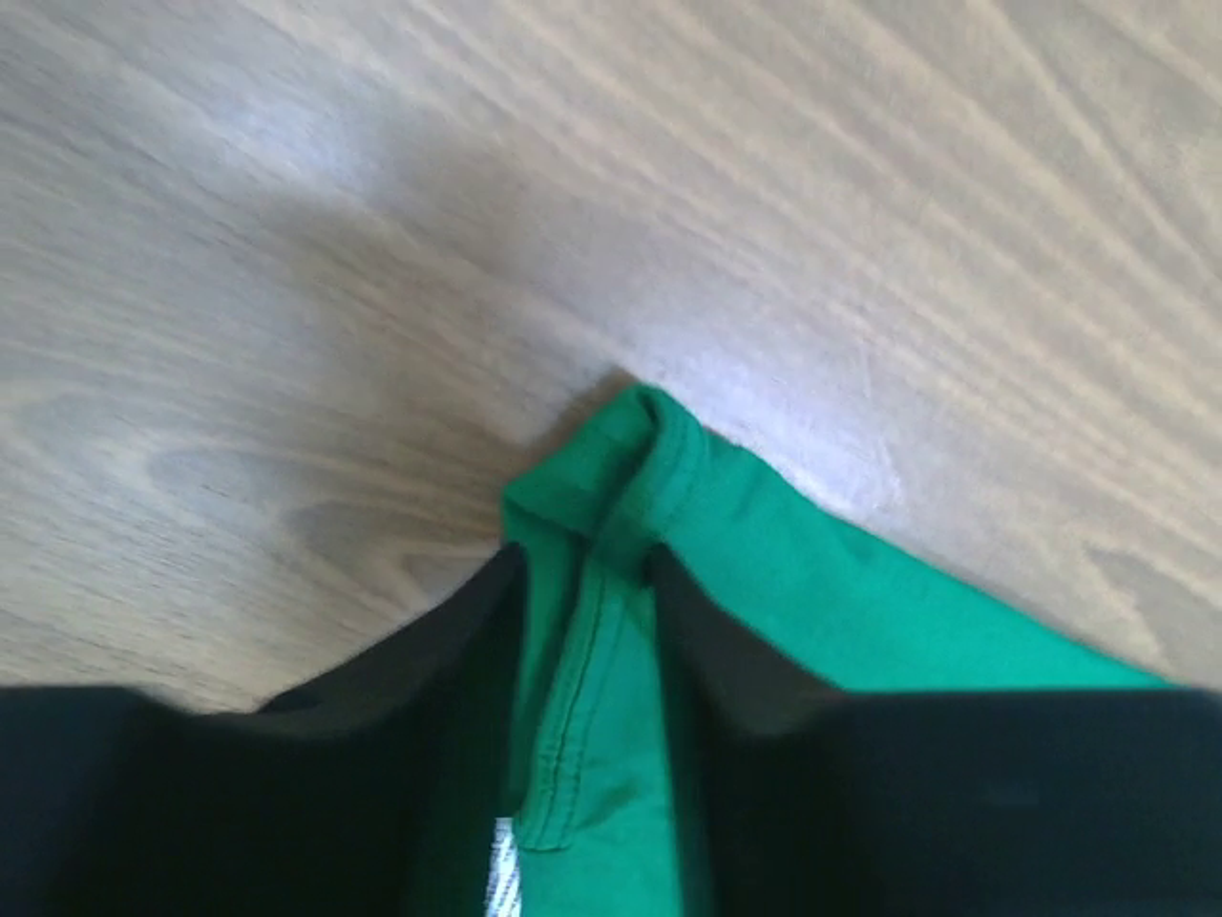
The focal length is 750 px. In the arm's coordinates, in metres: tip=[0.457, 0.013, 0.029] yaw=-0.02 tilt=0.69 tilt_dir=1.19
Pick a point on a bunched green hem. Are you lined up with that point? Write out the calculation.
Bunched green hem: at (594, 633)
Spot straight below the gripper: (574, 533)
Gap right in the image ≈ 0.003 m
Gap up in the image ≈ -0.023 m
Image right, in the arm's axes = (cos(yaw), sin(yaw)) = (cos(-0.02), sin(-0.02)) = (1.000, -0.020)
Image up, in the arm's axes = (-sin(yaw), cos(yaw)) = (0.020, 1.000)
Move = gap right × image right + gap up × image up = 0.003 × (1.000, -0.020) + (-0.023) × (0.020, 1.000) = (0.003, -0.023) m
New position = tip + move = (0.457, 0.013) + (0.003, -0.023) = (0.460, -0.010) m
Distance to move = √(0.003² + (-0.023)²) = 0.023 m
Lined up (within 0.02 m)? 0.023 ≥ 0.02, so no
